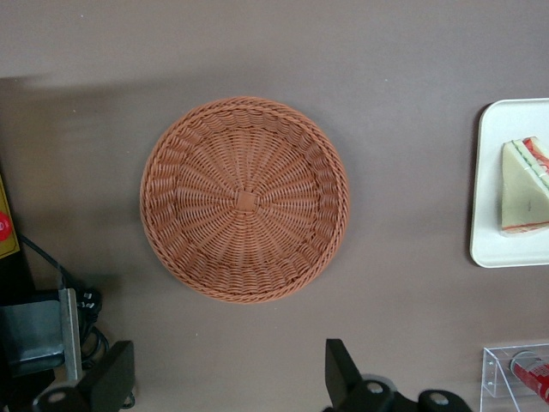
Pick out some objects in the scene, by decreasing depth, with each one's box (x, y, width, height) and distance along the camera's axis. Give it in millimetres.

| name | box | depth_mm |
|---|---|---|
| clear acrylic box | [480, 344, 69, 68] | 598 |
| white rectangular tray | [470, 99, 79, 169] | 506 |
| round wicker basket | [141, 97, 208, 206] | 503 |
| sandwich | [502, 137, 47, 96] | 483 |
| yellow emergency stop box | [0, 176, 20, 83] | 481 |

